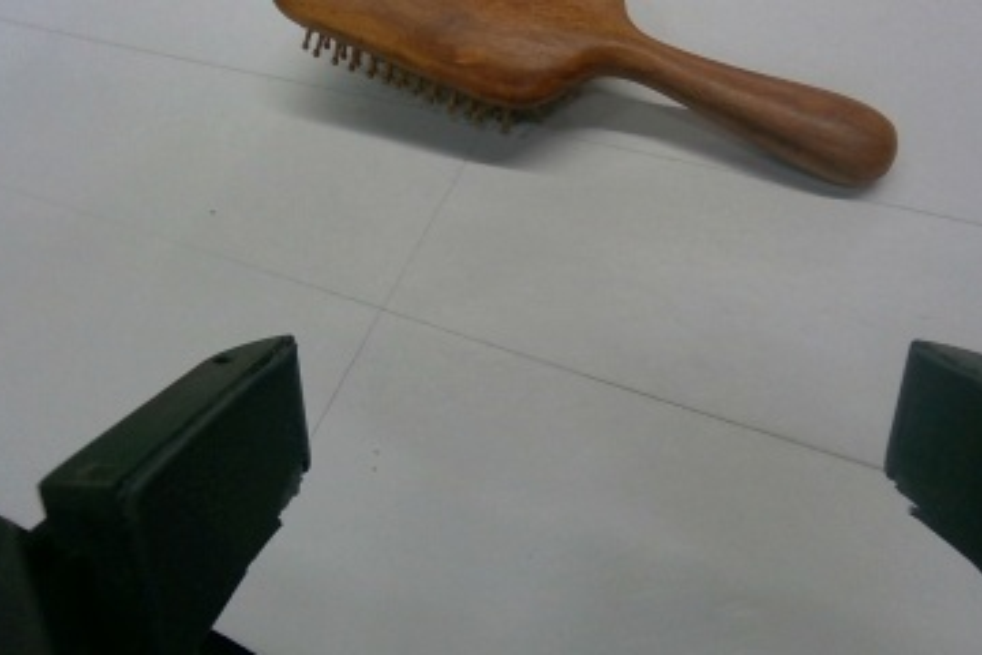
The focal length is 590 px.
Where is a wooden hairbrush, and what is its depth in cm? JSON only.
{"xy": [495, 55], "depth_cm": 20.6}
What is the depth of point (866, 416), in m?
0.174
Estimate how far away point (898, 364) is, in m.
0.178
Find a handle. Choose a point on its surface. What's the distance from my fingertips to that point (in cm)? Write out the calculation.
Where the fingertips would meet: at (585, 372), depth: about 11.2 cm
Handle: at (811, 126), depth: about 19.8 cm
Forward = object depth - fingertip depth = 19.8 - 11.2 = 8.6 cm
Right of the fingertips: about 8.3 cm
Down from the fingertips: about -7.6 cm
Distance = sqrt(forward^2 + right^2 + down^2) = sqrt(8.6^2 + 8.3^2 + (-7.6)^2) = 14.2 cm
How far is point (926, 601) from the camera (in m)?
0.152
